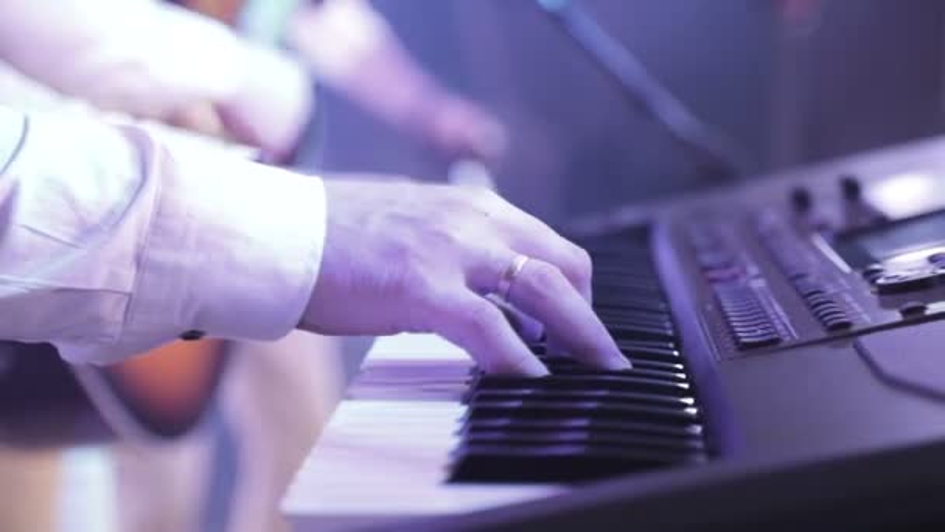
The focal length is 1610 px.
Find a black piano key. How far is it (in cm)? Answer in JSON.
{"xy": [558, 464], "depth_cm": 56.7}
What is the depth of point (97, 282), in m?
0.64
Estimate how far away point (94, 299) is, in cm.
64.8
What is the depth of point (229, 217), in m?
0.66
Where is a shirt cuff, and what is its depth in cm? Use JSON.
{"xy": [219, 252], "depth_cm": 65.6}
